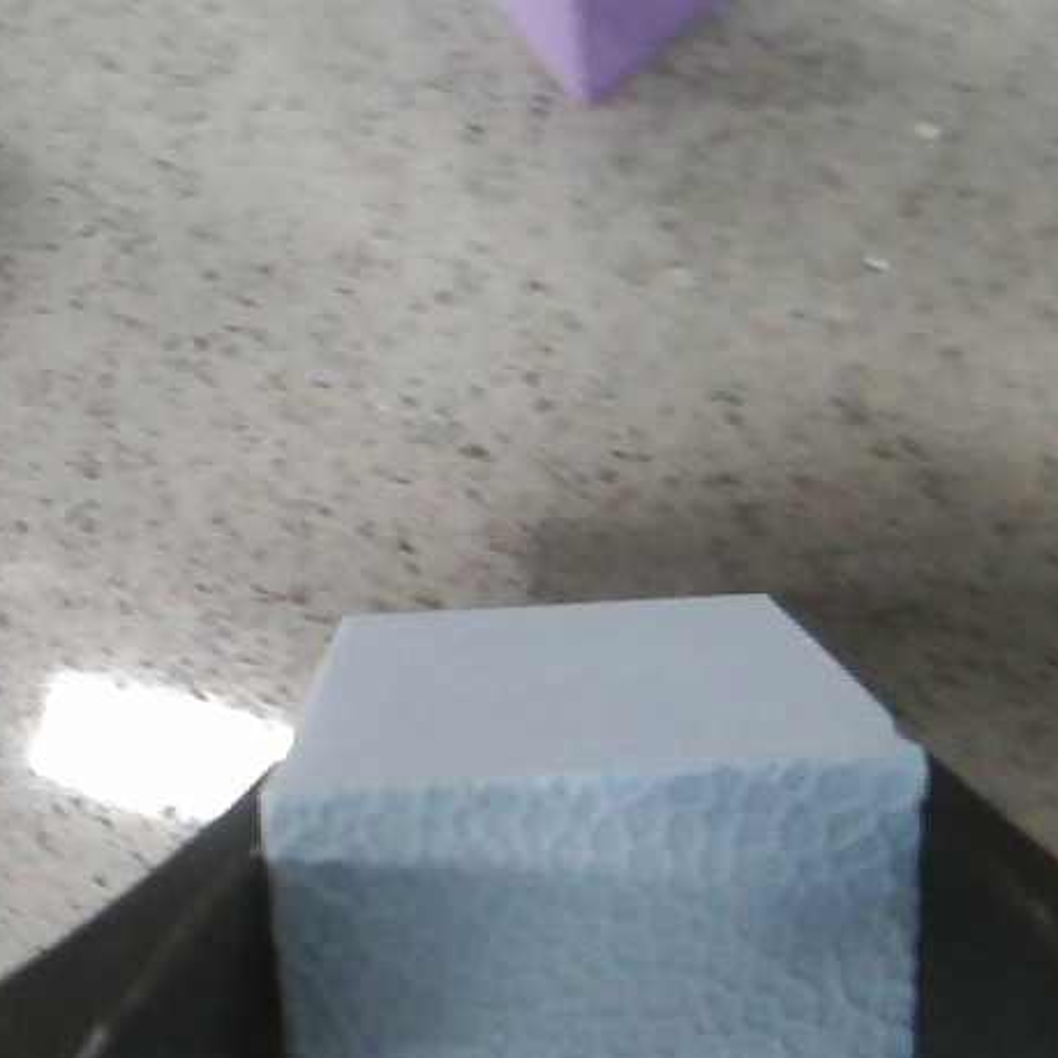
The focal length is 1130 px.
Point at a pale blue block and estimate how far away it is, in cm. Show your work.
Pixel: (592, 848)
Edges: (269, 853), (915, 853)
Apparent size = 915 - 269 = 646 px
Real size ≈ 5.6 cm
Depth = focal length · real size / apparent size = 1130 · 5.6 / 646 = 9.8 cm
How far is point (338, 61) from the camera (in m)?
0.204
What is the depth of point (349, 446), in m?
0.203
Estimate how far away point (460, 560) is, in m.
0.203
